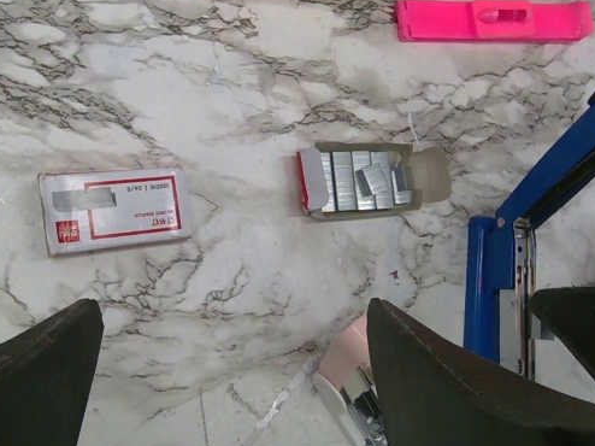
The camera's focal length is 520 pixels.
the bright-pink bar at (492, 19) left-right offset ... right by 16.2 cm
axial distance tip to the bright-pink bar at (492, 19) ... 24.7 cm
